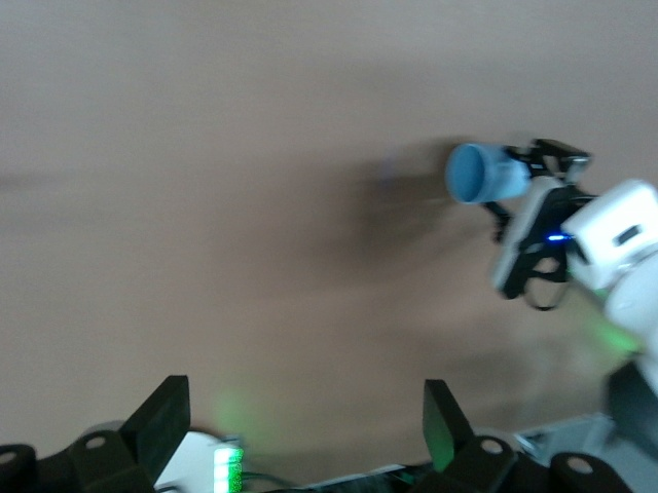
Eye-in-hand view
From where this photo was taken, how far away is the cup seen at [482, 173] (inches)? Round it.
Its depth is about 19 in.
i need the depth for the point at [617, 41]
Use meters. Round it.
0.52 m from the camera.
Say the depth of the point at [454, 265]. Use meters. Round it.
Looks like 0.63 m.
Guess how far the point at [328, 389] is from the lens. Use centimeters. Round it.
It's about 69 cm away.
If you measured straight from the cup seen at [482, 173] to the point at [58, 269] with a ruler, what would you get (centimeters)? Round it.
About 53 cm.
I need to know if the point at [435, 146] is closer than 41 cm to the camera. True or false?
False.
